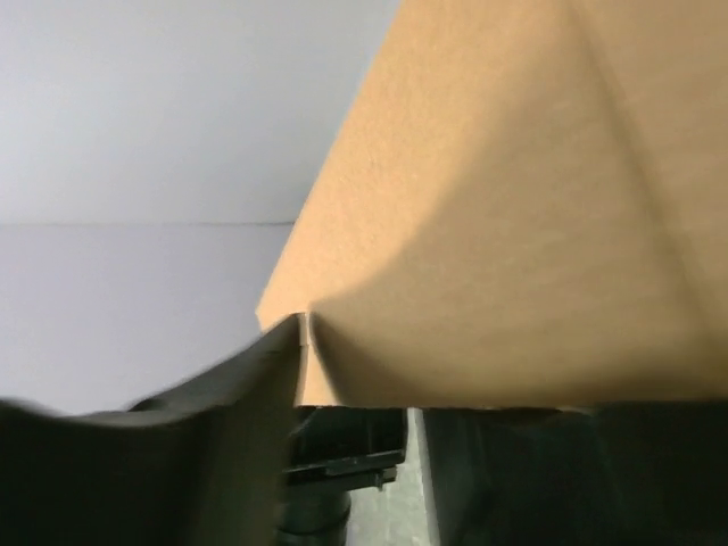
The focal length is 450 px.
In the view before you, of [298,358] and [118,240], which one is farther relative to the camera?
[118,240]

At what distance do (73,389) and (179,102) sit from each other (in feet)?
1.574

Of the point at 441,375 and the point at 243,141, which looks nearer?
the point at 441,375

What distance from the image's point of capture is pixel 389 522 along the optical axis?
1.947 feet

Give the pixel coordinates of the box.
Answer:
(512, 205)

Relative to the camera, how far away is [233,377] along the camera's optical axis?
9.2 centimetres

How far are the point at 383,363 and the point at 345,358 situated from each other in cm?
2.1

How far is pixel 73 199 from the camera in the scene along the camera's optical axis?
75.9cm

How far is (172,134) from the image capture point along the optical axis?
0.668m

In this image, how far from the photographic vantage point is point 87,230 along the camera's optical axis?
0.814 meters

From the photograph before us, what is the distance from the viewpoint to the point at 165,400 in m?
0.078

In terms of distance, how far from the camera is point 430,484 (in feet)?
0.368

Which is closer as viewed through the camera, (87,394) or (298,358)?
(298,358)

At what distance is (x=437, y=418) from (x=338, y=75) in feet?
1.999

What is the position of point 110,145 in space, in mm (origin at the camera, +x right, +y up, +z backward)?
(-390, 187, -660)

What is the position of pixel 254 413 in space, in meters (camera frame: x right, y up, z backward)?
(-0.025, -0.030, -0.093)

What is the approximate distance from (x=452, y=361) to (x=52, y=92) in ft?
2.216

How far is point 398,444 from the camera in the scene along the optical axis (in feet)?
0.877
